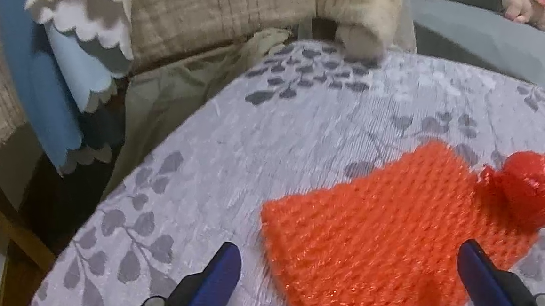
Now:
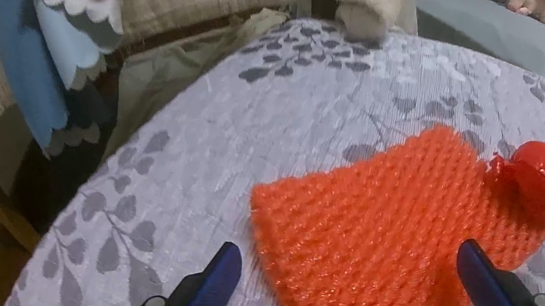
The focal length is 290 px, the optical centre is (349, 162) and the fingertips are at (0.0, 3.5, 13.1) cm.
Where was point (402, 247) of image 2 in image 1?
[397, 253]
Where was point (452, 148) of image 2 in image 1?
[445, 161]
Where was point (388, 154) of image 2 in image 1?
[384, 170]
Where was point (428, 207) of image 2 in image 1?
[421, 217]
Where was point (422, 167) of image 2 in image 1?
[416, 180]
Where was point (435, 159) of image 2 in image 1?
[428, 172]
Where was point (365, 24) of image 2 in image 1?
[363, 44]
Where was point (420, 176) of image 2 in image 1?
[414, 188]
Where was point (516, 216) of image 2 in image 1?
[505, 223]
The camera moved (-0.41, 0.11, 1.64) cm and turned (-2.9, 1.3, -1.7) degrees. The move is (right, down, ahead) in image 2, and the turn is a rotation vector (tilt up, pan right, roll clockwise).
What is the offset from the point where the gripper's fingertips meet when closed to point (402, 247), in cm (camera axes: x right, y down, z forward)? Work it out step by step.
Match in image 1: (397, 253)
Lens distortion: small
Corrected for the turn = (397, 253) rotated by (2.9, -1.3, 1.7) degrees = (387, 238)
Shift in x = 387 - 402 = -15 px
Pixels from centre = 387 - 349 = 38 px
Depth = (focal length * move right - pixels from centre * move ahead) / shift = (290 * (-0.41) - 38 * 1.64) / (-15) = (-118.9 - 62.32) / (-15) = -181.22 / (-15) = 12.1 cm
Right of the camera ≈ 2.3 cm
Down from the camera ≈ 3.7 cm
From the fingertips = (right, down, depth) - fingertips = (2.3, 3.7, 12.1) - (0.0, 3.5, 13.1) = (2.3, 0.2, -1.0) cm
Between the fingers? maybe
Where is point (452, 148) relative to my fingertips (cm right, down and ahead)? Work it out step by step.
Match in image 1: (445, 161)
Lens distortion: too large to triangulate
Depth ≈ 17.1 cm
Right of the camera ≈ 6.4 cm
Down from the camera ≈ -0.9 cm
From the fingertips = (right, down, depth) - fingertips = (6.4, -0.9, 17.1) - (0.0, 3.5, 13.1) = (6.4, -4.4, 4.0) cm
Between the fingers? no
